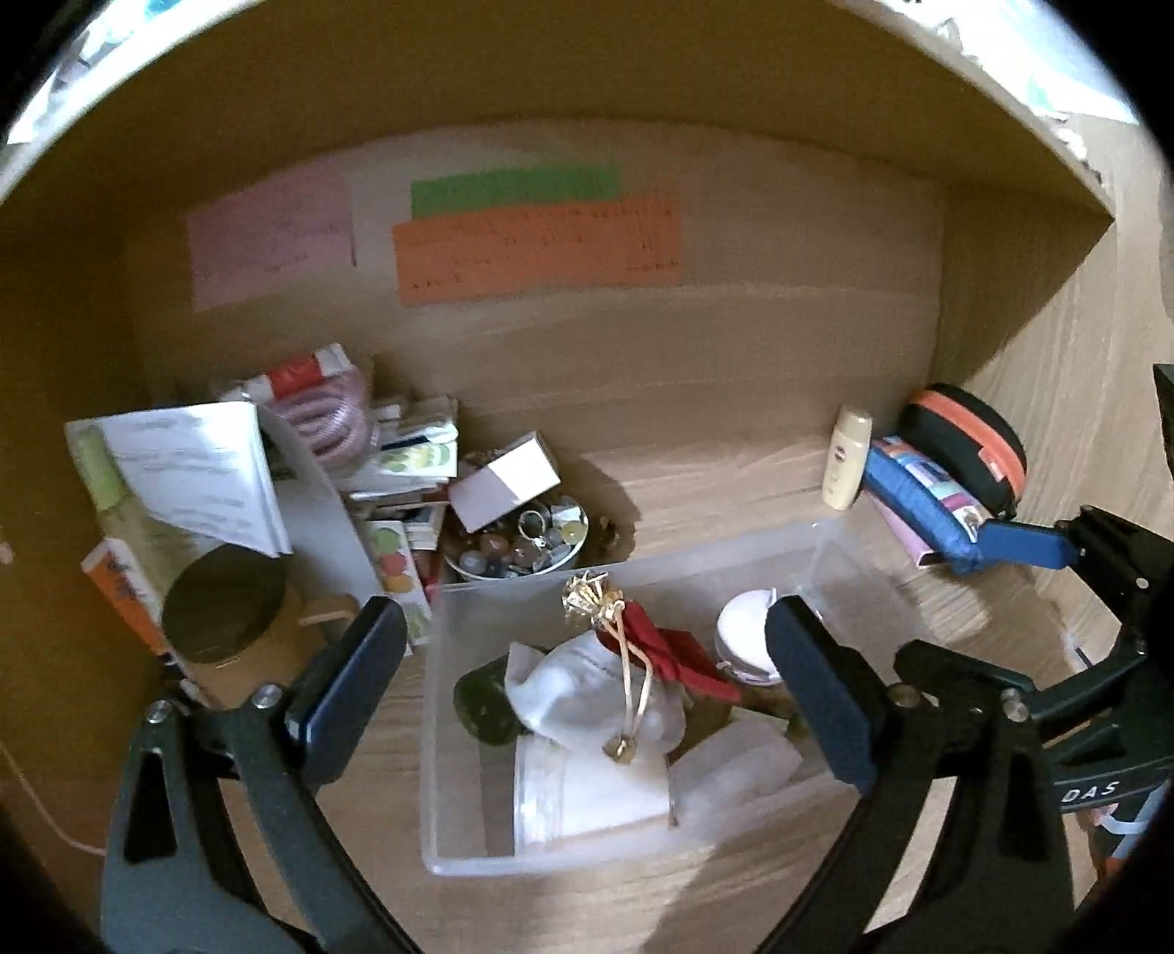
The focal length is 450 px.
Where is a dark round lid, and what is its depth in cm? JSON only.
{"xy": [220, 610], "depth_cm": 16.9}
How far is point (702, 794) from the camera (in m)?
0.147
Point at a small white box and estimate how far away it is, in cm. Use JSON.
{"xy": [502, 477], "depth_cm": 28.8}
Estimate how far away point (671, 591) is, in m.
0.273
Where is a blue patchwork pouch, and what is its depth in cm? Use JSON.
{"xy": [931, 492], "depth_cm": 31.0}
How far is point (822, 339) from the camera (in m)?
0.358
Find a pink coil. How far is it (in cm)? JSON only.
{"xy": [323, 419], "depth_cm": 22.7}
